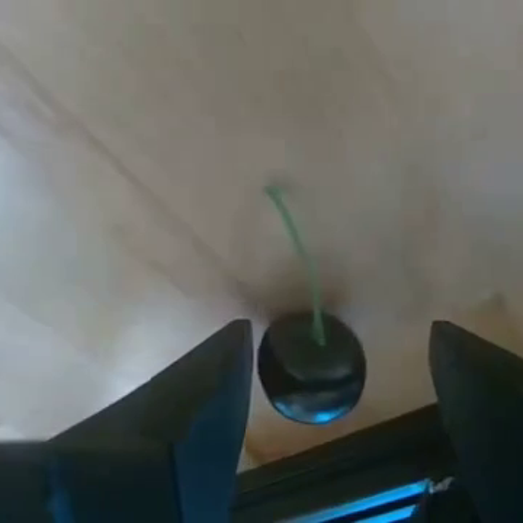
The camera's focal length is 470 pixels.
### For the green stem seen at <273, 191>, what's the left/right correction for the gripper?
left by 0.7 inches

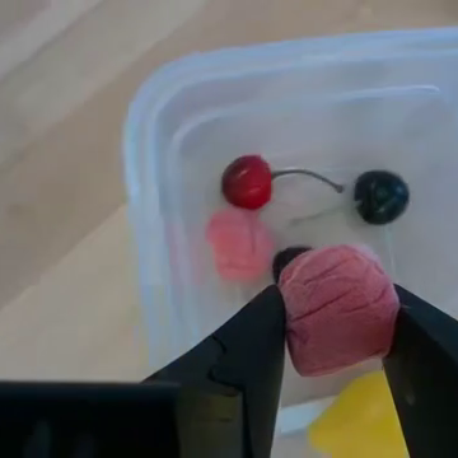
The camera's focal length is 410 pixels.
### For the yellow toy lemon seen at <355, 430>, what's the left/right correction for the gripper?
right by 0.9 inches

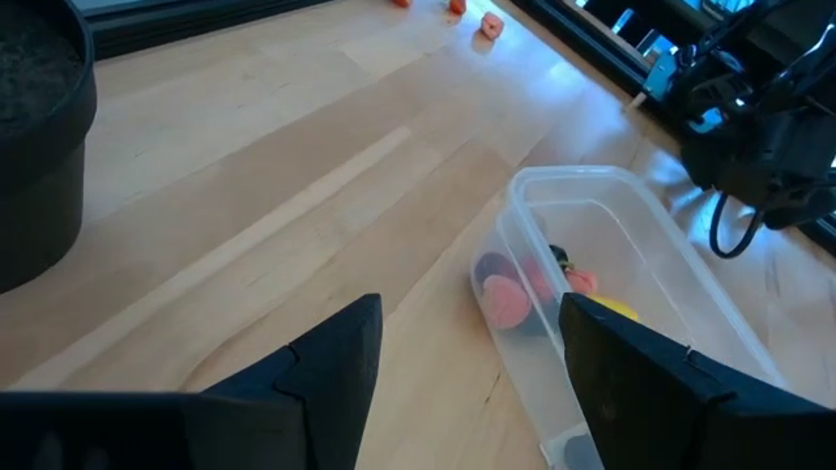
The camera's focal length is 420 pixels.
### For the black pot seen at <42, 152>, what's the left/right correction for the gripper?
left by 5.2 inches

